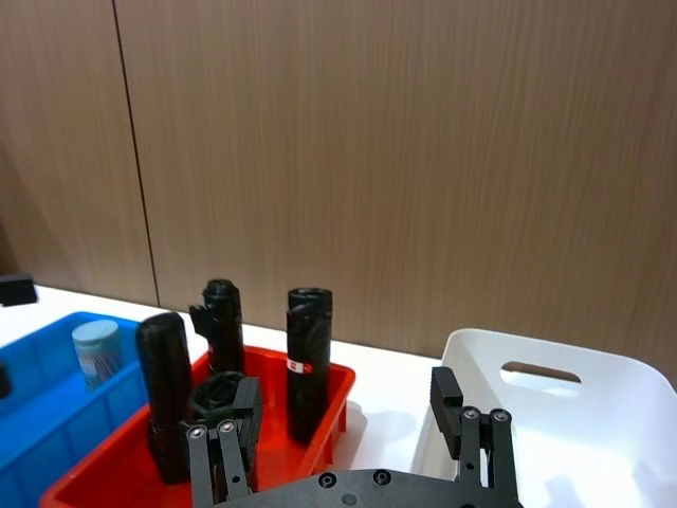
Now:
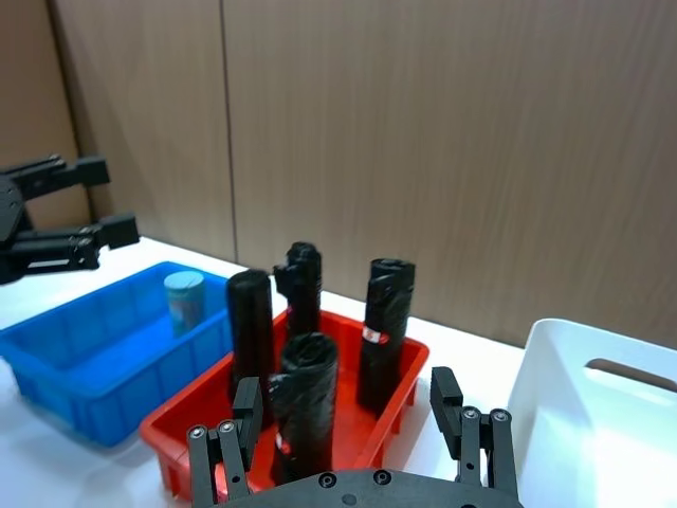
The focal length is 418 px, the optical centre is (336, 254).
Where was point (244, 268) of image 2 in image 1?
[163, 311]
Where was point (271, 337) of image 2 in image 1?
[190, 381]
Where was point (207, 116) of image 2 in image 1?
[115, 158]
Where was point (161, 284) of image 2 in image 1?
[69, 337]
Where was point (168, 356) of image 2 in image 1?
[78, 415]
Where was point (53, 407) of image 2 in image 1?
out of view
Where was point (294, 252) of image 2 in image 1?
[210, 290]
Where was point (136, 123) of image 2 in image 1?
[37, 168]
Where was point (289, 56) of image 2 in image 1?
[195, 96]
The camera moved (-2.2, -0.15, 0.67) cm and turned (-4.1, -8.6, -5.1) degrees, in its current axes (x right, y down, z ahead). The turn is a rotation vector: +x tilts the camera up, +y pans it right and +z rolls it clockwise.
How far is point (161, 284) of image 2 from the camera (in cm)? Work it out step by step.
Same point in image 1: (69, 337)
Lens distortion: small
Corrected for the turn = (69, 337) rotated by (4.1, 8.6, 5.1) degrees = (148, 282)
Shift in x = 148 - 161 = -13 px
Pixels from centre = 148 - 336 = -188 px
Depth = (focal length * move right - pixels from centre * move ahead) / shift = (418 * (-2.2) - (-188) * 0.67) / (-13) = (-919.6 - (-125.96)) / (-13) = -793.64 / (-13) = 61.0 cm
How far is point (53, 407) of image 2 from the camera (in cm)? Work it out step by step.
Same point in image 1: out of view, so can't triangulate
Estimated depth ~ 41.9 cm
